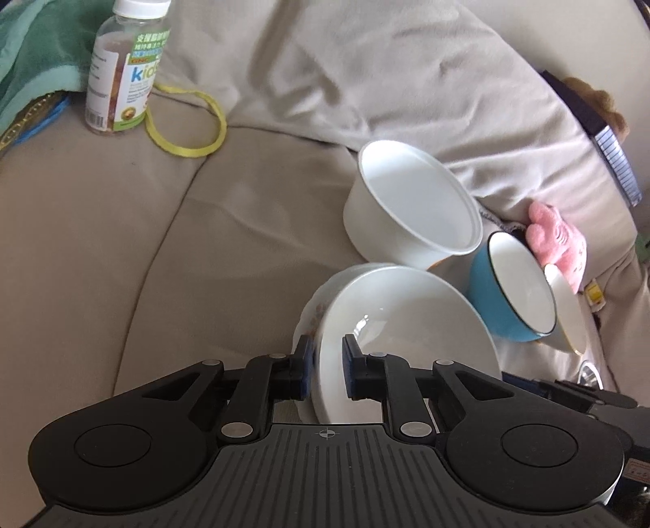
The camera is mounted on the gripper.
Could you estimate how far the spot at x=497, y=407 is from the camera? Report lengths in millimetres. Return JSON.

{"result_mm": 62}

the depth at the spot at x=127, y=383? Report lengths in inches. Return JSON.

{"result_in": 6.9}

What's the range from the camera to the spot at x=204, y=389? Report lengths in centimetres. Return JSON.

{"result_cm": 7.8}

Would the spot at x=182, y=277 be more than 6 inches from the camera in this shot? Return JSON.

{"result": true}

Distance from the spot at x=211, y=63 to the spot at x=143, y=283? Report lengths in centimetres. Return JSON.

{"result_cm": 34.1}

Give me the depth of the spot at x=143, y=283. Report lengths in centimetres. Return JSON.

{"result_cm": 22.0}

